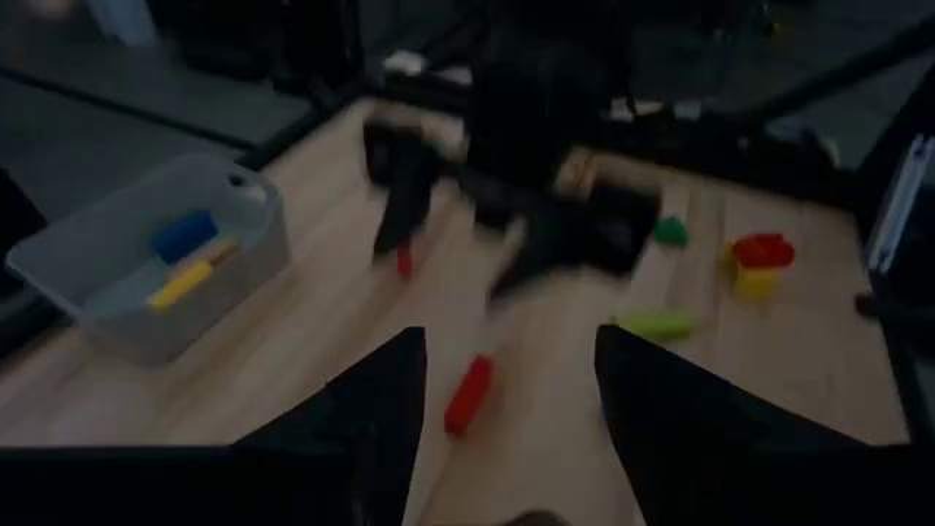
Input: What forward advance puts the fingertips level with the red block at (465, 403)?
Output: 21.3 cm
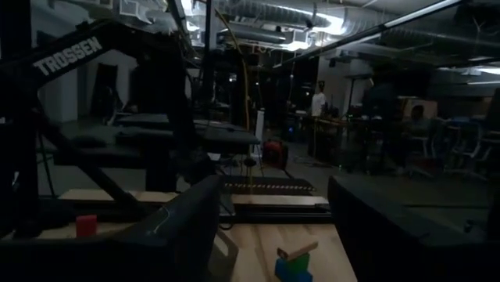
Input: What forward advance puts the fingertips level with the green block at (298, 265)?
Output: 21.5 cm
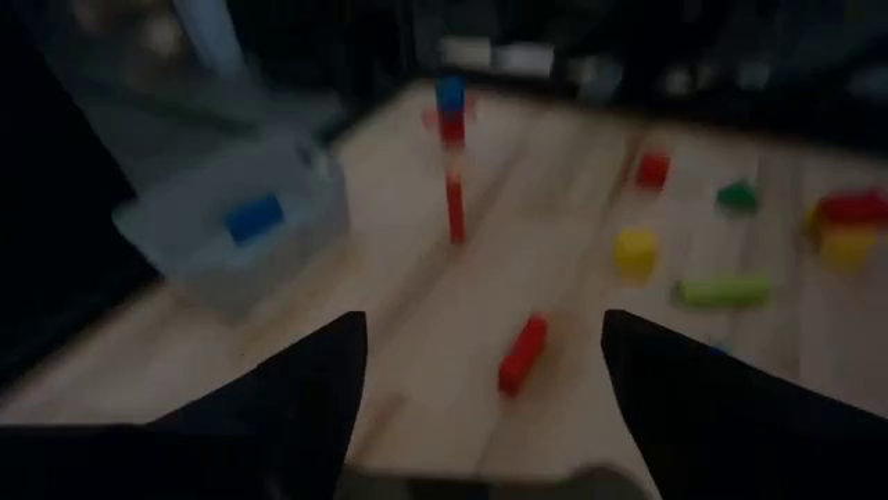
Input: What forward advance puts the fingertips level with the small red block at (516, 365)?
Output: 19.3 cm
